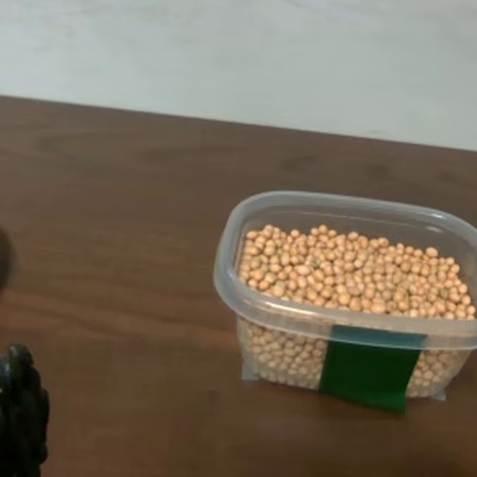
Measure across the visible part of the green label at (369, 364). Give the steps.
Real size: about 4.5 cm
Endpoints: (327, 354), (410, 374)
Size in pixels = sqrt((410 - 327)^2 + (374 - 354)^2) = 85 px
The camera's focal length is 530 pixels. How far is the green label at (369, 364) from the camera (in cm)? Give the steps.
Depth = focal length * real size / size in pixels = 530 * 4.5 / 85 = 28.1 cm
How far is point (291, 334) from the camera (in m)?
0.260
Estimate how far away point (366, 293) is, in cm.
29.2
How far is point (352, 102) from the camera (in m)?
0.615
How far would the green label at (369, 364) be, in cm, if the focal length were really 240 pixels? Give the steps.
Depth = focal length * real size / size in pixels = 240 * 4.5 / 85 = 12.7 cm
